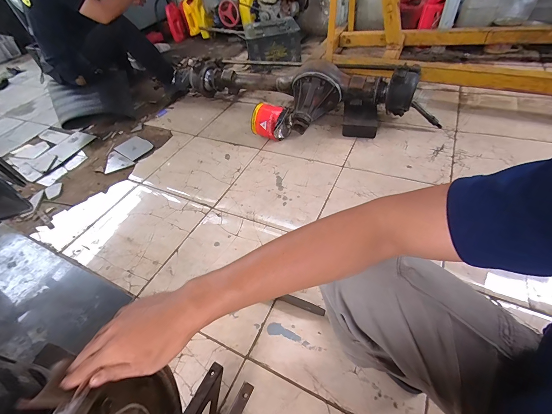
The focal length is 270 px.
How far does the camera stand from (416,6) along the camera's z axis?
1671 mm

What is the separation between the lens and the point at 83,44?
1.370m

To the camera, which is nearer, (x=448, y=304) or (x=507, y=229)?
(x=507, y=229)

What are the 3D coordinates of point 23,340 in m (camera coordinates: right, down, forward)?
(-0.730, 0.385, 0.775)

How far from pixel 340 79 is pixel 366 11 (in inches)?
48.32

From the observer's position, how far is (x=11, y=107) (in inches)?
75.12

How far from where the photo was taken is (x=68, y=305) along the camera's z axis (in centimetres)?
83.8

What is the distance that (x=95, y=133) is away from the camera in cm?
155.4

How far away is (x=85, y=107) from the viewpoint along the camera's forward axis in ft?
4.966

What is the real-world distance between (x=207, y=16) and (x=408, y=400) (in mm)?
2848

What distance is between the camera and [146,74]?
1955 millimetres

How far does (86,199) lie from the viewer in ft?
3.856

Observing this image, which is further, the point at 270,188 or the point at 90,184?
the point at 90,184

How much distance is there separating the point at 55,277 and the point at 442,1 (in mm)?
2412

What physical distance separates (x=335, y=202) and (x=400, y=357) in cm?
70.8

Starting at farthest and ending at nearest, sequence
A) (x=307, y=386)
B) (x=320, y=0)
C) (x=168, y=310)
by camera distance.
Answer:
(x=320, y=0) → (x=307, y=386) → (x=168, y=310)

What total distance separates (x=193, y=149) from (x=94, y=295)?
79.2 centimetres

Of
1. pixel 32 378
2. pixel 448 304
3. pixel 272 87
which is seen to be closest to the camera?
pixel 448 304

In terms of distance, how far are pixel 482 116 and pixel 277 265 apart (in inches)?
57.61

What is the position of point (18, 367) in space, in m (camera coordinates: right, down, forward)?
(-0.343, 0.213, 0.356)

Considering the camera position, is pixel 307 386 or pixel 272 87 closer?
pixel 307 386

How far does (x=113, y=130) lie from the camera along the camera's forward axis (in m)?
1.577

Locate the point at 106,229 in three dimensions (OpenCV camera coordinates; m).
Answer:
(-0.657, 0.086, 1.038)
